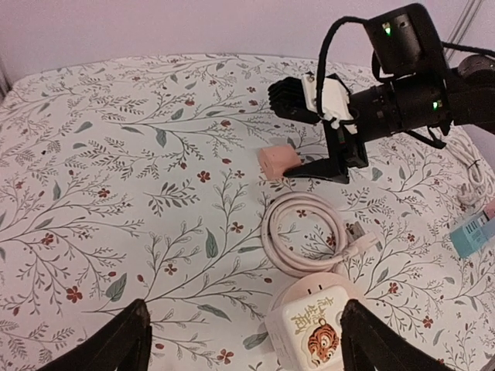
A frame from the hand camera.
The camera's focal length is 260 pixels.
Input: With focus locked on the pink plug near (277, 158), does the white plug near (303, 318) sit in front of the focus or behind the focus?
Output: in front of the focus
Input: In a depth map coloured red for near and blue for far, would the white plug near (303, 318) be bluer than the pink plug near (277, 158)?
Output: no
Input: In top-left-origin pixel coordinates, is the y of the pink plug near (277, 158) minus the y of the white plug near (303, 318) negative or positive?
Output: negative
